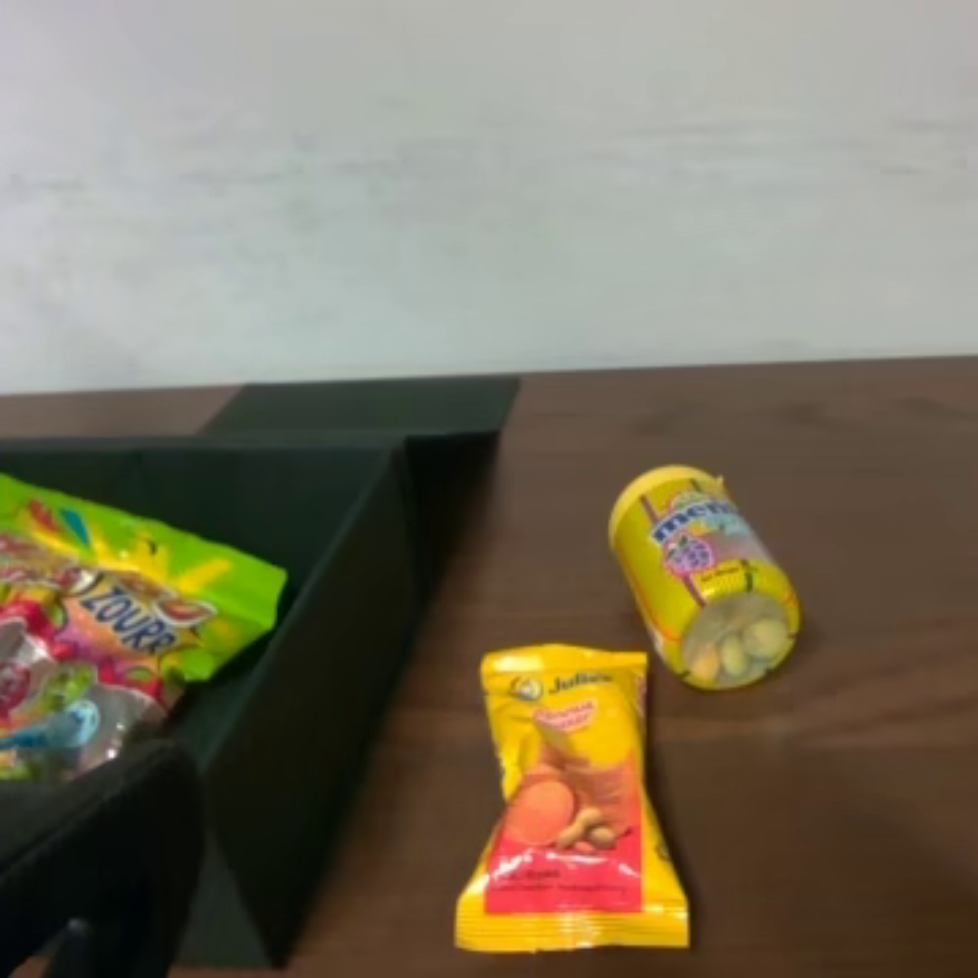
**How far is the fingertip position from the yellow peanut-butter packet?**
approx 6.8 inches

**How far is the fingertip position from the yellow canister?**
approx 8.7 inches

